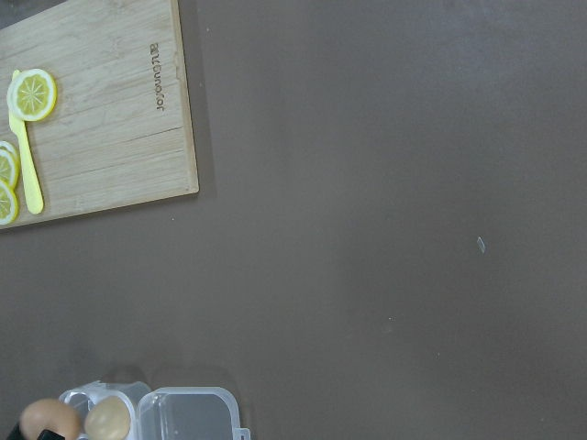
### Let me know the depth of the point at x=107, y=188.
about 450mm

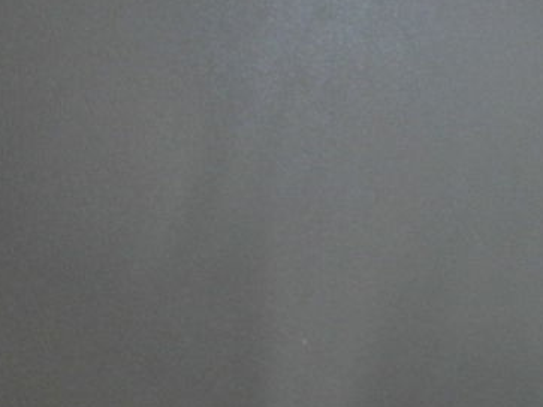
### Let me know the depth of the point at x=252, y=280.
about 177mm

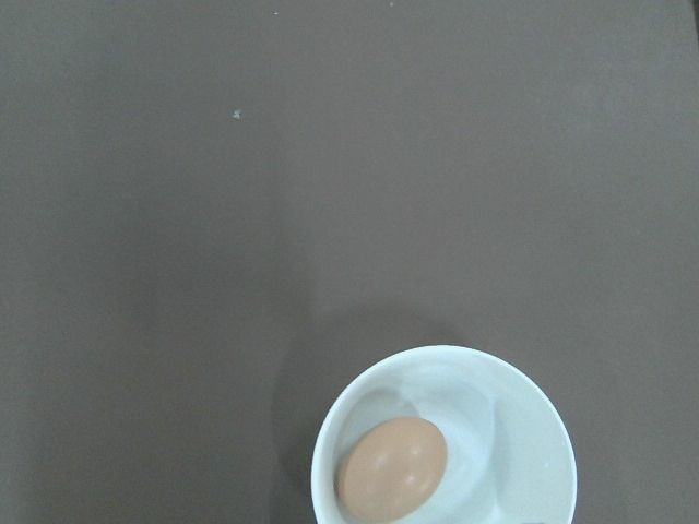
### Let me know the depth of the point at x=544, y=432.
about 236mm

